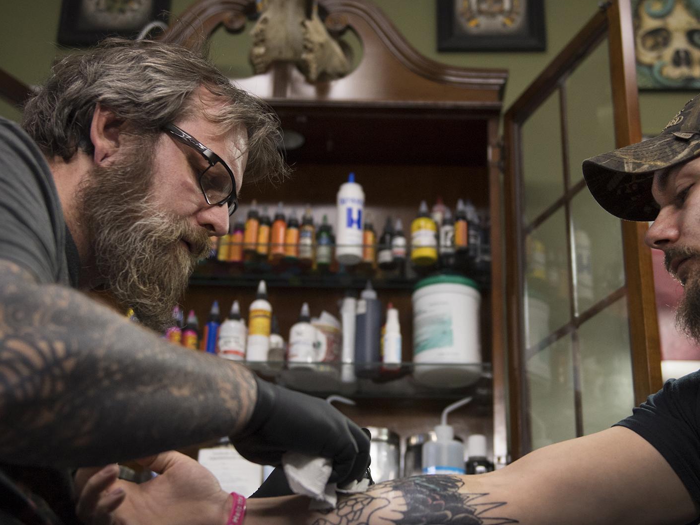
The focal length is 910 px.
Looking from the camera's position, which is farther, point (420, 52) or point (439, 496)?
point (420, 52)

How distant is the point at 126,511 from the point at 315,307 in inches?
64.4

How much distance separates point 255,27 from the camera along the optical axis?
2632 mm

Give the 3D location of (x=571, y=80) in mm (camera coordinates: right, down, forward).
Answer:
(565, -465, 2300)

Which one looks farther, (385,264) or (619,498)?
(385,264)

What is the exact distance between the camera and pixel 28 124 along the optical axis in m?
1.44

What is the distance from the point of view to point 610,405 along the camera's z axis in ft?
6.52

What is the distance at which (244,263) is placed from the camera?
262 centimetres

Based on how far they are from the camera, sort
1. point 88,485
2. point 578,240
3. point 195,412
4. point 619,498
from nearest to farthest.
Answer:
point 195,412, point 88,485, point 619,498, point 578,240

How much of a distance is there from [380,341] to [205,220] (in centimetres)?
116

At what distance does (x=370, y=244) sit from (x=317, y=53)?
56cm

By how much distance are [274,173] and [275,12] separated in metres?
0.96

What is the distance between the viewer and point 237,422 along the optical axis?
86 cm

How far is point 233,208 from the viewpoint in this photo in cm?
152

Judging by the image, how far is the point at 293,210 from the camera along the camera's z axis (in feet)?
9.05

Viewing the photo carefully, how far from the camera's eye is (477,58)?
3.08 metres

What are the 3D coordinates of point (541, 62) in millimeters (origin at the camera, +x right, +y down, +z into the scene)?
(651, -683, 3078)

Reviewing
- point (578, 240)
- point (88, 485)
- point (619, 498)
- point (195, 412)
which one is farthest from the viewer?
point (578, 240)

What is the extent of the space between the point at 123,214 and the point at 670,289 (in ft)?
6.20

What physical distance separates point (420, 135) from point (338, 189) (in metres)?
0.33

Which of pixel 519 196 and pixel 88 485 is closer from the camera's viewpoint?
pixel 88 485

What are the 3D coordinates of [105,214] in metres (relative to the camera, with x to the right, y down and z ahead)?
(-0.34, -0.07, 1.28)

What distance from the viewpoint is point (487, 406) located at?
8.23ft
